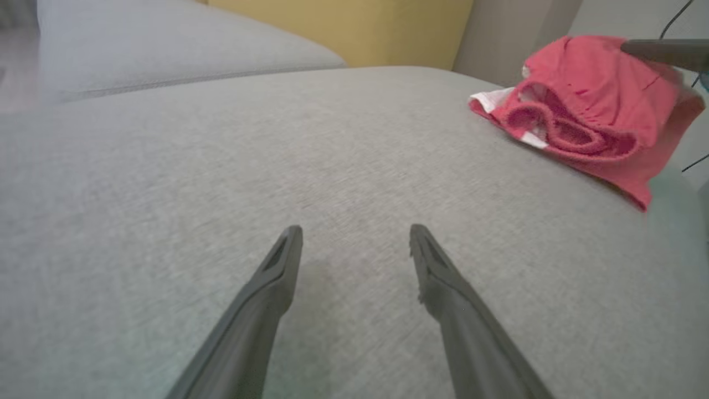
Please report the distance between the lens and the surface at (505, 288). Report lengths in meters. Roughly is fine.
About 0.12 m.
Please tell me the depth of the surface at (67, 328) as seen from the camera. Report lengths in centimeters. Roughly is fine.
8 cm, roughly.
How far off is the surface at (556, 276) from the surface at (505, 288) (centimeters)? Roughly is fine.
I'd say 3 cm.
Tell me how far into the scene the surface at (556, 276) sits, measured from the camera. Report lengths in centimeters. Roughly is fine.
It's 13 cm away.
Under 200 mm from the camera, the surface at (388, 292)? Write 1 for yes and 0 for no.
1
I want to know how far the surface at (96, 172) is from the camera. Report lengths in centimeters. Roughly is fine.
Close to 13 cm.
